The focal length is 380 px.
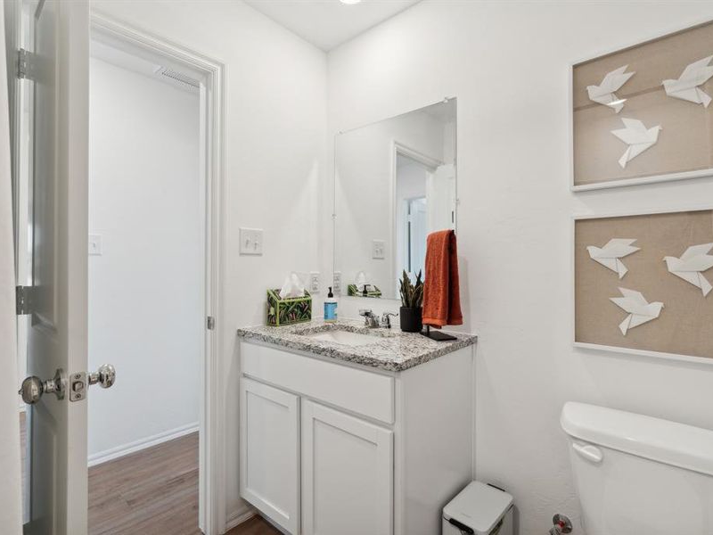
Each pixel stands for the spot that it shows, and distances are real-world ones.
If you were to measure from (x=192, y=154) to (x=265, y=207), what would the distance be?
45.7 inches

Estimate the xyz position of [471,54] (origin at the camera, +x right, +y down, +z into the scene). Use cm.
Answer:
(50, -92, 162)

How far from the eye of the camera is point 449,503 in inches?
54.6

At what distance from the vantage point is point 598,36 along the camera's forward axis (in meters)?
1.31

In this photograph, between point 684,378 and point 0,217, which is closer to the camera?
point 0,217

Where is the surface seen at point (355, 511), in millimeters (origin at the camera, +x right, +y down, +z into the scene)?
(-3, 856, 1326)

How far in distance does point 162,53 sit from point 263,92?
473 mm

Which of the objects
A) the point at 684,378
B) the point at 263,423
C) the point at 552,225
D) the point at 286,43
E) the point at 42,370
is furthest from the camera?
the point at 286,43

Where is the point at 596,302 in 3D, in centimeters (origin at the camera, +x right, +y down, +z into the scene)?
(85, 12, 130)

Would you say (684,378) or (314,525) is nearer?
(684,378)

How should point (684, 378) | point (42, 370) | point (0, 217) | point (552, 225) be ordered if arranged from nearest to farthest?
point (0, 217) < point (42, 370) < point (684, 378) < point (552, 225)

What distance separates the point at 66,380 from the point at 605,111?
1.70 m

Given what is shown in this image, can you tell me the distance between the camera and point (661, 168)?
3.86ft

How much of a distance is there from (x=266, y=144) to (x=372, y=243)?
29.2 inches

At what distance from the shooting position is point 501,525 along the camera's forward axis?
1346mm

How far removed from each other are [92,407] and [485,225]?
8.00 ft

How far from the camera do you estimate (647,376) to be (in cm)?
121

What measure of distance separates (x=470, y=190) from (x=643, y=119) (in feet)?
2.07

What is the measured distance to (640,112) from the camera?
3.99 feet

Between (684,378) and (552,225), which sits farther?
(552,225)

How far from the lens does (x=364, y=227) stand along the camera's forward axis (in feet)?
6.77

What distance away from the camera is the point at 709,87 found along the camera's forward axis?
1.10 metres

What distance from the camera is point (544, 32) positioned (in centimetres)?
143
